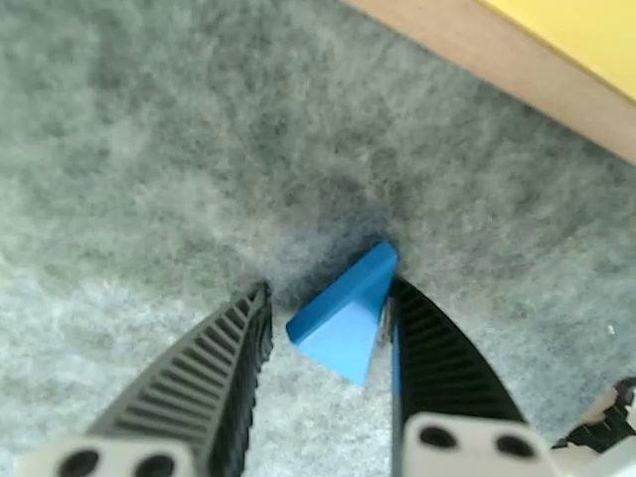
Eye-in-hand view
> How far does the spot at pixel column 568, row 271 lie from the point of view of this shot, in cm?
about 14.0 cm
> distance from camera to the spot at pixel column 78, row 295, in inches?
about 4.0 in
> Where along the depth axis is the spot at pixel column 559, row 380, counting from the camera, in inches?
about 7.1 in
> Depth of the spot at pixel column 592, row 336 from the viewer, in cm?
about 16.7 cm
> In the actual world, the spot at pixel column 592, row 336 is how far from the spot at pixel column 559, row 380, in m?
about 0.024 m
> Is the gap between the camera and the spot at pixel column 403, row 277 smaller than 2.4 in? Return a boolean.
false
